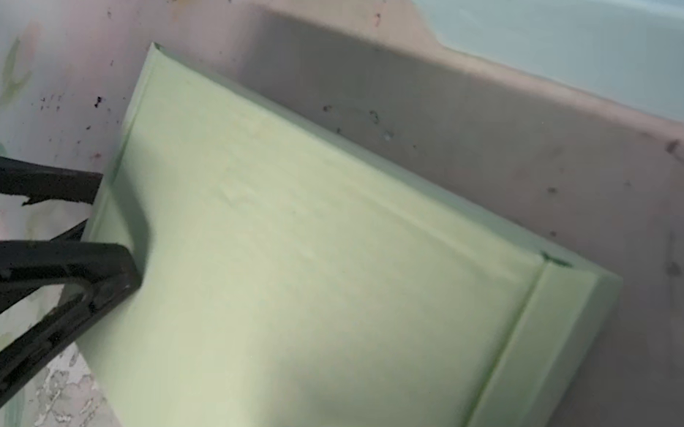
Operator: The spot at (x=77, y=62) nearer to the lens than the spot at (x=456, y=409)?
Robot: no
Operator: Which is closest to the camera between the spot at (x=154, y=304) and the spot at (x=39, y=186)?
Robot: the spot at (x=154, y=304)
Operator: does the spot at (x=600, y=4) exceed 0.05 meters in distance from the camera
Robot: yes
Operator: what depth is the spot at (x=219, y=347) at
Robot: 0.129 meters
